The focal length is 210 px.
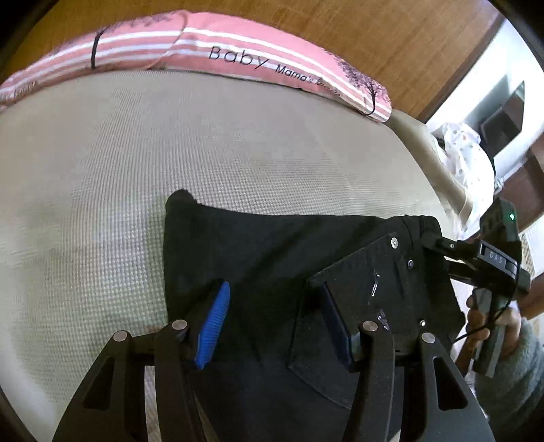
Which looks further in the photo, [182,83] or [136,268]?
[182,83]

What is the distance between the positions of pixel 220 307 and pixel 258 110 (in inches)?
9.84

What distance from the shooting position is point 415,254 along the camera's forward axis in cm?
17.7

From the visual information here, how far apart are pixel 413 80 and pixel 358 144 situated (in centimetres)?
49.0

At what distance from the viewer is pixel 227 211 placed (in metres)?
0.14

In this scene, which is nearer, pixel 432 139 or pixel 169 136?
pixel 169 136

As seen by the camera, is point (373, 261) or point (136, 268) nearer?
point (136, 268)

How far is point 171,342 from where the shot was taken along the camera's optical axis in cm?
6.1

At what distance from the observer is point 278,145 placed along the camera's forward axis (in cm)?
22.5

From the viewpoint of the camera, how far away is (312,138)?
0.879 ft

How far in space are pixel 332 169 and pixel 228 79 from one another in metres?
0.22

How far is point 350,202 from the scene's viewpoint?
0.23 m

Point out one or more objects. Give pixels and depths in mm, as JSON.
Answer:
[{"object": "folded black pants", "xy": [272, 245], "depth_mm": 140}, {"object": "bed", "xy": [101, 169], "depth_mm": 124}]

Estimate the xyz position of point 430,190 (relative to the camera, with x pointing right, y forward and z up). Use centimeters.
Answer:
(41.7, 43.5, 10.5)

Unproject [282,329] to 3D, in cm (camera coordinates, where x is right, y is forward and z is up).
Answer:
(0.6, 11.6, -6.0)

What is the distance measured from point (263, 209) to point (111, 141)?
0.526ft

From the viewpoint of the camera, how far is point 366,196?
0.839ft

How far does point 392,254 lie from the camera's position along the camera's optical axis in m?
0.16
